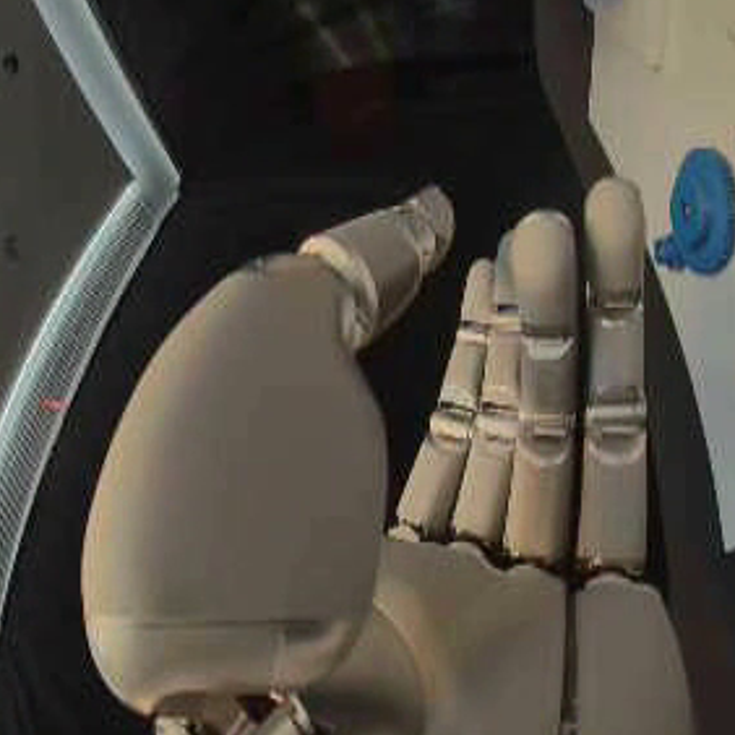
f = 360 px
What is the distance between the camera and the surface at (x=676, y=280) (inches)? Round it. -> about 8 inches
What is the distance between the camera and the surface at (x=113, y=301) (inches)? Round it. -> about 61 inches
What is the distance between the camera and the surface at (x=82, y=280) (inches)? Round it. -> about 56 inches
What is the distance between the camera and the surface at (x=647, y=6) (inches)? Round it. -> about 6 inches
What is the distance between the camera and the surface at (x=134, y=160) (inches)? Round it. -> about 61 inches
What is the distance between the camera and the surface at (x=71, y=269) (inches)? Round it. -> about 56 inches
